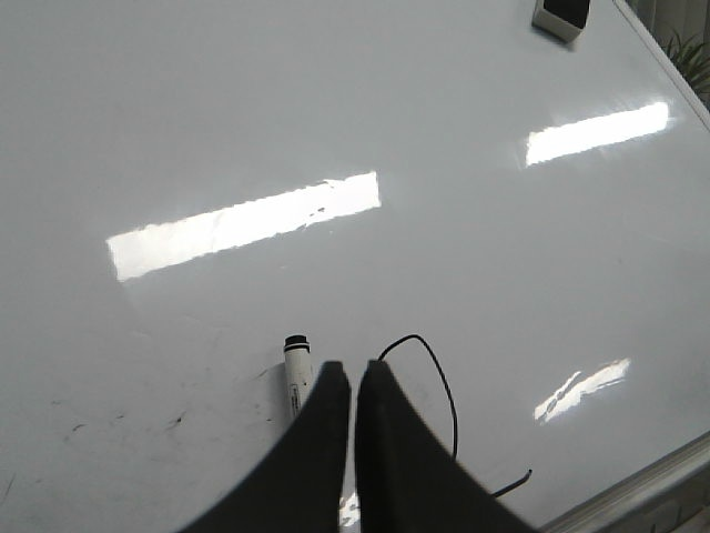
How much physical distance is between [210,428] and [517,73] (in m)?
0.423

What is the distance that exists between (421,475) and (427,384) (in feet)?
0.959

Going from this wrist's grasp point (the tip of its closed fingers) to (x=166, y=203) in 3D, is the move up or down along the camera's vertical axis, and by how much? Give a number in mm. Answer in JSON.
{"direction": "up", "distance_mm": 60}

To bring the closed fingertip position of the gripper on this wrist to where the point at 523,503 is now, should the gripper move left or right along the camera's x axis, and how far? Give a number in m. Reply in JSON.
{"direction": "right", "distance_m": 0.103}

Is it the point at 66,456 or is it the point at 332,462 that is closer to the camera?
the point at 332,462

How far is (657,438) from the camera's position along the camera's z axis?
15.22 inches

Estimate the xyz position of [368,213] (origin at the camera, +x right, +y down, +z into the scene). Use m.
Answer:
(0.010, -0.023, 0.407)

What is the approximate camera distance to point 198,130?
395 millimetres

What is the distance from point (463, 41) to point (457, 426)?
0.362m

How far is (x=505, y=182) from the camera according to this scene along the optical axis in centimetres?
46.2

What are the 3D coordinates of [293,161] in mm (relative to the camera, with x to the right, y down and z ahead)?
(-47, -62, 409)

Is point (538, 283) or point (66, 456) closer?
point (66, 456)

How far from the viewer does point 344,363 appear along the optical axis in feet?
1.138

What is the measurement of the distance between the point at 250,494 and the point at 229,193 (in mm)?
329

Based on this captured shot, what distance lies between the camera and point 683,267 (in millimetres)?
482

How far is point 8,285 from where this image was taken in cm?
31.0

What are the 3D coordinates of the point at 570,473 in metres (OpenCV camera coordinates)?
(0.139, 0.148, 0.356)

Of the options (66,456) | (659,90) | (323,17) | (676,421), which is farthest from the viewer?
(659,90)

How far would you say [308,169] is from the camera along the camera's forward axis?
1.344ft

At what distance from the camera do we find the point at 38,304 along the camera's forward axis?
0.310 metres

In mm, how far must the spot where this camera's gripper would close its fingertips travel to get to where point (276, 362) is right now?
227

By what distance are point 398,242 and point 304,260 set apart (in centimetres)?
7.4

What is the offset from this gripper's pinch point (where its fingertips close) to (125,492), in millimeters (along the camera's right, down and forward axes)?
(-116, 93, 164)

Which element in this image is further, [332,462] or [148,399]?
[148,399]

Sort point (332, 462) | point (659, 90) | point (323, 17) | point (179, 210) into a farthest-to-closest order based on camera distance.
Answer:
1. point (659, 90)
2. point (323, 17)
3. point (179, 210)
4. point (332, 462)

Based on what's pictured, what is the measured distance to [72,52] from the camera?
38.8cm

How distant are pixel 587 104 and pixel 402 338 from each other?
1.087 ft
